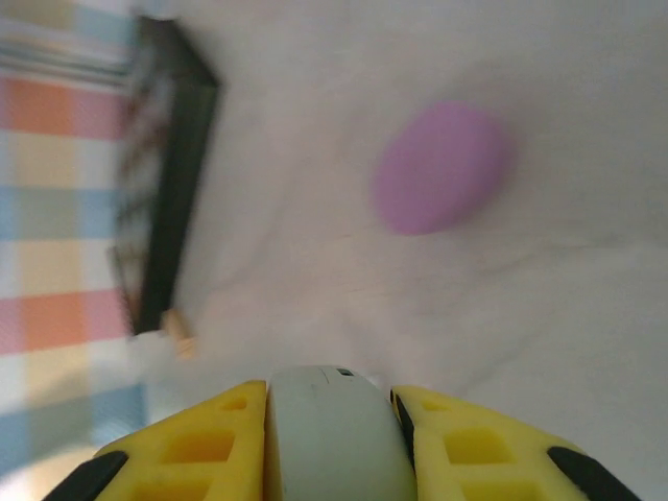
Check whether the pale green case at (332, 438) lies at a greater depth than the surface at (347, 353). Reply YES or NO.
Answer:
NO
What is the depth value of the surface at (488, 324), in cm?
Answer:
16.6 centimeters
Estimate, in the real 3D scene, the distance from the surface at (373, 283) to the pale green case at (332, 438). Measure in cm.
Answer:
15.5 centimeters
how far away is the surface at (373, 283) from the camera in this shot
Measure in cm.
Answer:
22.0 centimeters
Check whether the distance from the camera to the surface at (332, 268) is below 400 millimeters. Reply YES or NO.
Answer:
YES
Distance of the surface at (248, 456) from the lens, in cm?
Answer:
6.2 centimeters
